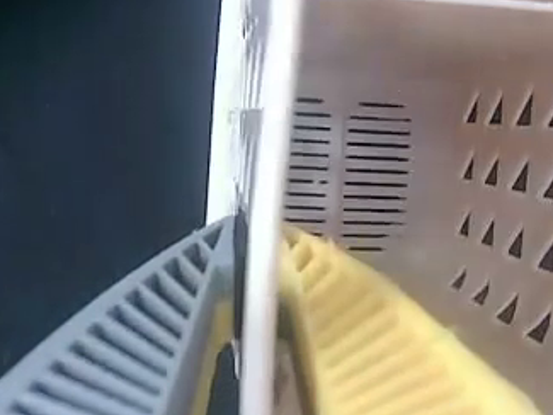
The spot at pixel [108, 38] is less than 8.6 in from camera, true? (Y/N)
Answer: N
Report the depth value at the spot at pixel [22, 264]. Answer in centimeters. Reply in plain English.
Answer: The spot at pixel [22, 264] sits 27.4 cm from the camera.
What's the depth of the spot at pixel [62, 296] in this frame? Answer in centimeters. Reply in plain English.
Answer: In camera coordinates, the spot at pixel [62, 296] has a depth of 27.0 cm.
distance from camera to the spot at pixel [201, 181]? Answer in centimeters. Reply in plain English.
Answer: The distance from the camera to the spot at pixel [201, 181] is 26.6 cm.
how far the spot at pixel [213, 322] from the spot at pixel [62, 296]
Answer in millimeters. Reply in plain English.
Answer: The estimated distance from the spot at pixel [62, 296] to the spot at pixel [213, 322] is 163 mm.
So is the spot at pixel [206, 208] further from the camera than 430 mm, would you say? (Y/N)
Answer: N
